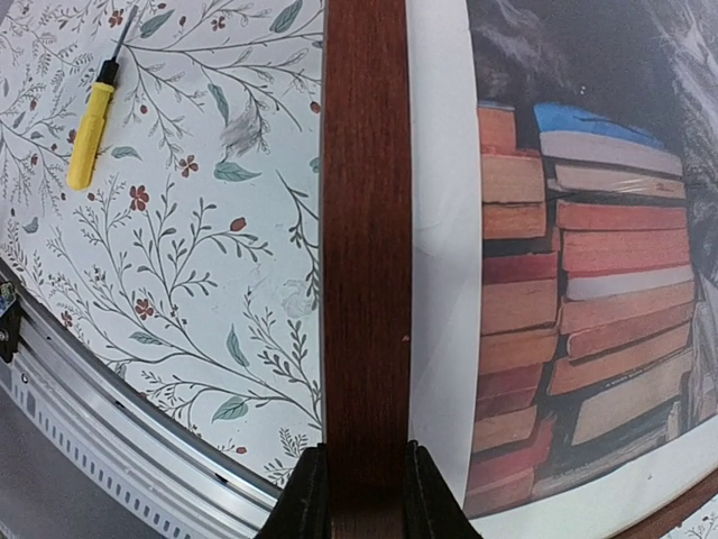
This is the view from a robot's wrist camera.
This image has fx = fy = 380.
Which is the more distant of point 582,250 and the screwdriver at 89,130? It would be the screwdriver at 89,130.
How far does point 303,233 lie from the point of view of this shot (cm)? Estimated at 22.1 cm.
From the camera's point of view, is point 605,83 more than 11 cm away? yep
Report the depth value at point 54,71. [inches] About 9.2 in.
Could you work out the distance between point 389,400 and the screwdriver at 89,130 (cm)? Close to 27.5 cm.
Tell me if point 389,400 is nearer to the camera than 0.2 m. yep
